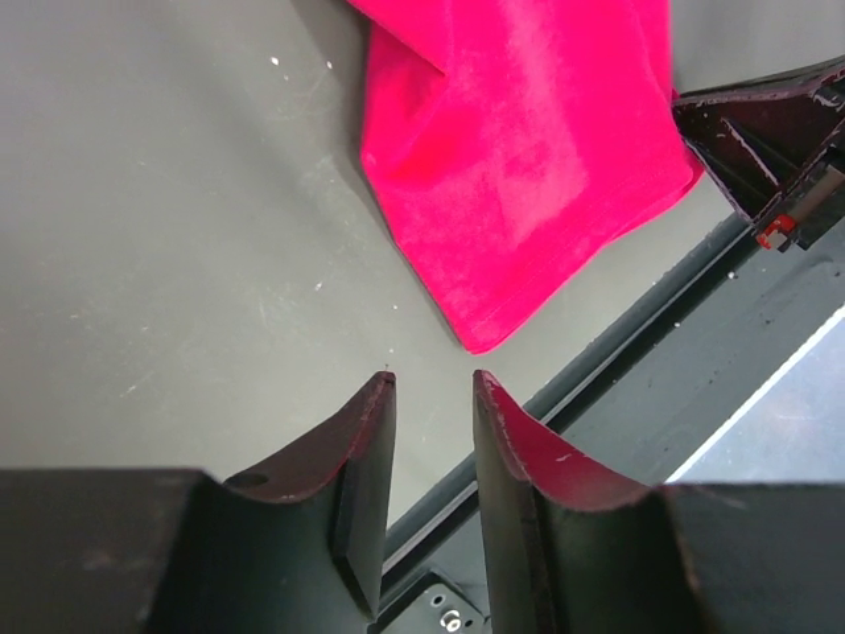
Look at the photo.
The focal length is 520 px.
How far past the fingertips, in the pointing direction, is the wrinkled cloth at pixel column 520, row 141, in centimeters? Roughly is fine. Answer in JSON. Answer: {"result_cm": 13}
Estimate how far the wrinkled cloth sits to the left or right of the gripper tips. Give it in centimeters. Roughly is fine. Answer in JSON. Positive means left. Answer: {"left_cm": -4}
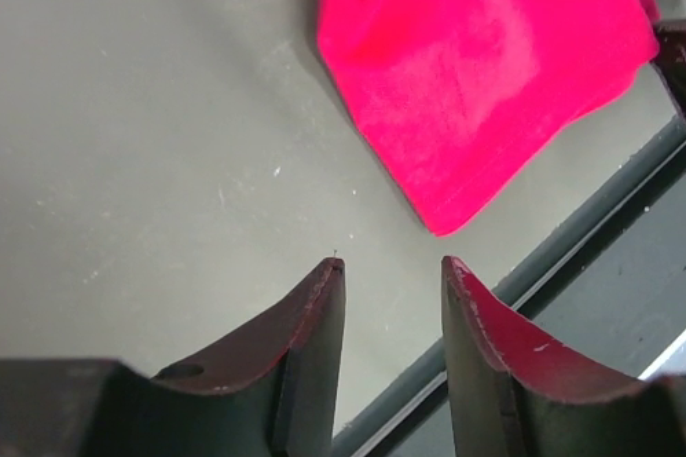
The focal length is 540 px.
How far past the fingertips, in the pointing direction, is the wrinkled cloth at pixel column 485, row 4, in centimeters? Roughly is fine. Answer in JSON. Answer: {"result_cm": 15}
Estimate how far the wrinkled cloth sits to the left or right of the gripper tips. Give it in centimeters. Roughly is fine. Answer in JSON. Use signs: + is left. Answer: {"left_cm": -4}
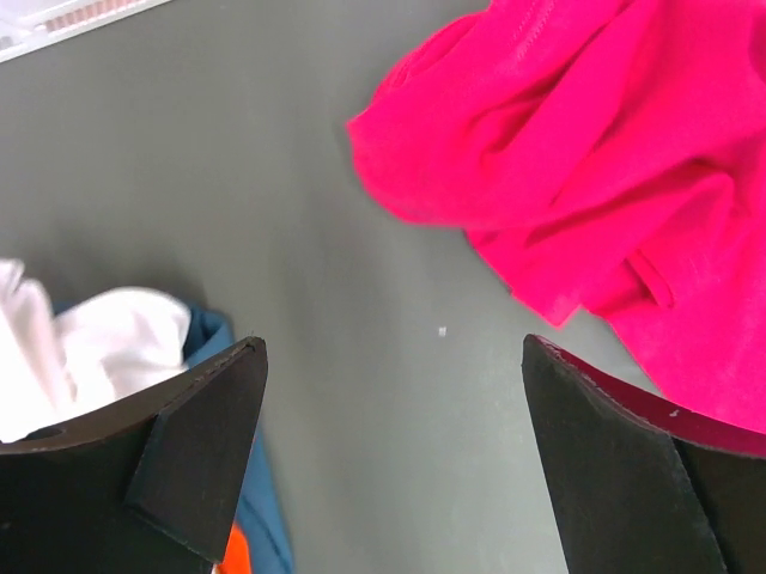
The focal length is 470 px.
How far past the fingertips, in the pointing direction, is the pink cloth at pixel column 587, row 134, in centimeters? Roughly is fine. Answer in JSON. Answer: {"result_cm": 9}
Estimate how far the pink cloth sits to the left or right of the gripper tips. Give it in centimeters. Roughly is fine. Answer in JSON. Positive means left. Answer: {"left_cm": -8}
